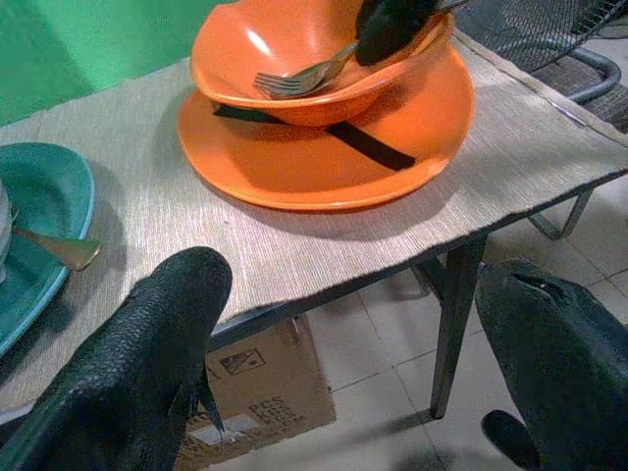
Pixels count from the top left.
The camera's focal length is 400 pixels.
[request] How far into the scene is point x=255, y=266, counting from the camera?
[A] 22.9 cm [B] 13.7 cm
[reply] [A]
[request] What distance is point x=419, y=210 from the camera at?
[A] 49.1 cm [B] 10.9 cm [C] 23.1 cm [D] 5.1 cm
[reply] [C]
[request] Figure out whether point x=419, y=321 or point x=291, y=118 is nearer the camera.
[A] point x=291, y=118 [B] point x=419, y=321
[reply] [A]
